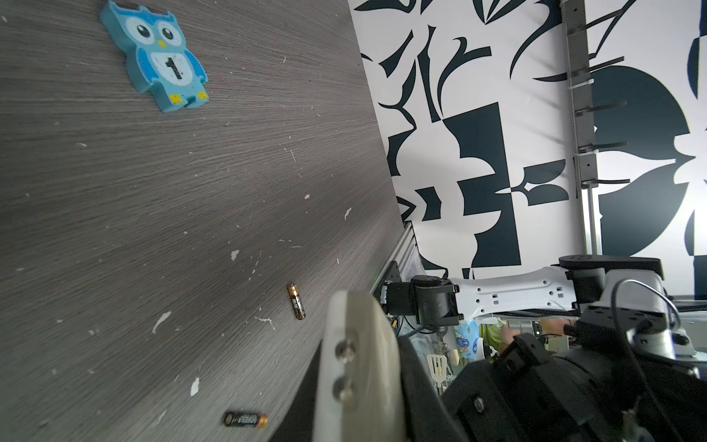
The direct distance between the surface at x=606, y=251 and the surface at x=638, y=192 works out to 144 mm.
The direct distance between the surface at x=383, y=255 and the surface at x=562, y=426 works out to 450 mm.
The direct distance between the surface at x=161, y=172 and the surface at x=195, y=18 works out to 157 mm.
